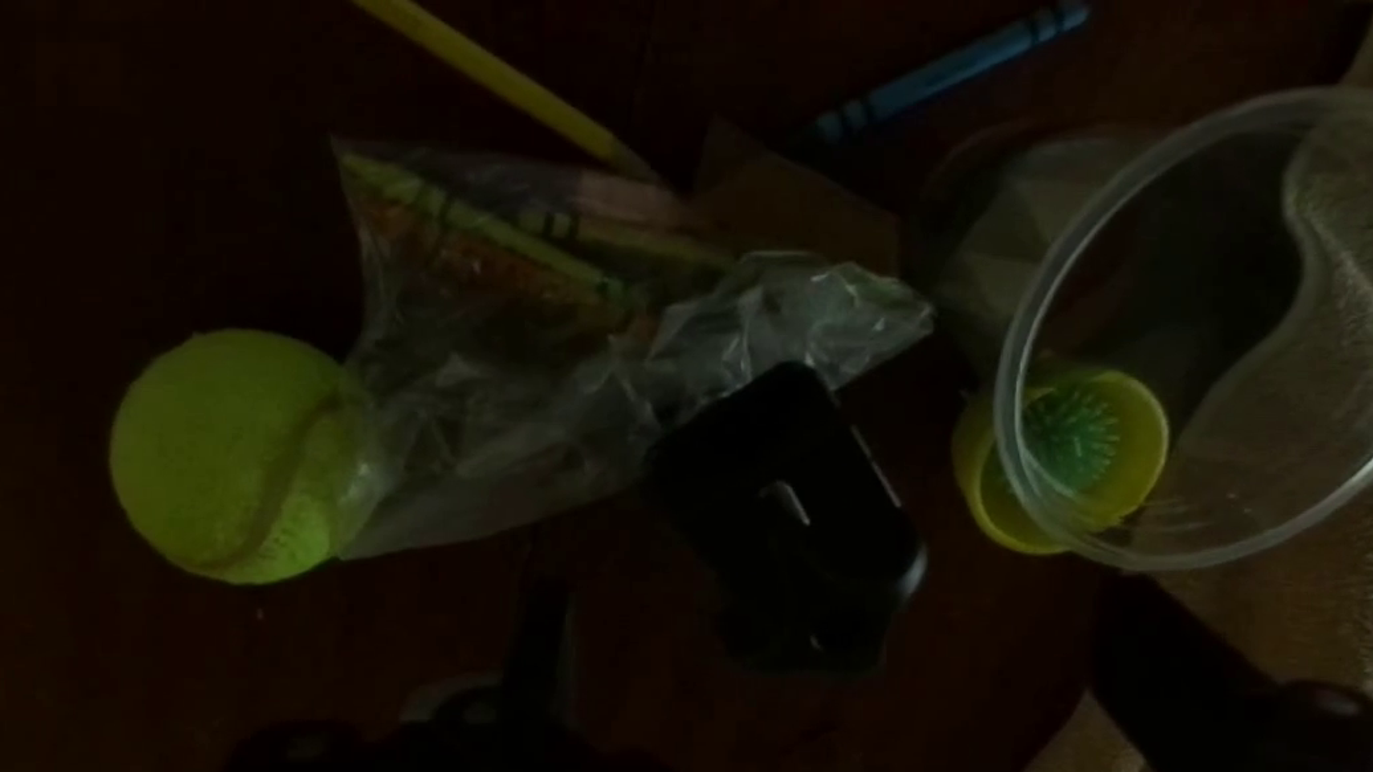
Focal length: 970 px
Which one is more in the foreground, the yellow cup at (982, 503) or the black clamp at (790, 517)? the black clamp
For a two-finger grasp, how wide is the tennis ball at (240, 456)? about 5.9 cm
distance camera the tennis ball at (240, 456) about 22.2 cm
